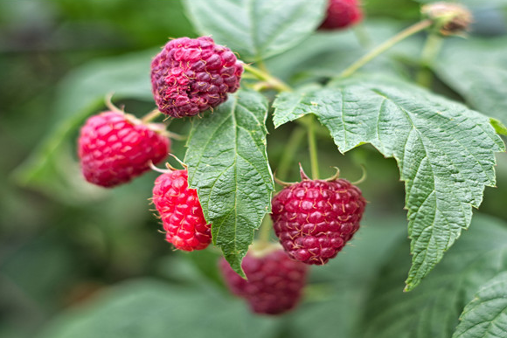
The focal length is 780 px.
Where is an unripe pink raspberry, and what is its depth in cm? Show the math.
Location: (316, 217)
Endpoints: (280, 239), (361, 191)
Size in pixels = sqrt((361 - 280)**2 + (239 - 191)**2) = 94 px
True size ~ 1.9 cm
Distance = focal length * true size / size in pixels = 780 * 1.9 / 94 = 15.8 cm
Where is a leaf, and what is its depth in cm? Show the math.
Location: (417, 149)
Endpoints: (331, 85), (476, 205)
Size in pixels = sqrt((476 - 331)**2 + (205 - 85)**2) = 188 px
True size ~ 3.7 cm
Distance = focal length * true size / size in pixels = 780 * 3.7 / 188 = 15.4 cm
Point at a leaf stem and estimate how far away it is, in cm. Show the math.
Location: (385, 46)
Endpoints: (337, 76), (431, 20)
Size in pixels = sqrt((431 - 337)**2 + (76 - 20)**2) = 109 px
True size ~ 2.8 cm
Distance = focal length * true size / size in pixels = 780 * 2.8 / 109 = 20.0 cm
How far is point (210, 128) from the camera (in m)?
0.16
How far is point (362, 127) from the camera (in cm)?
15.5
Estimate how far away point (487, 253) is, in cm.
19.0
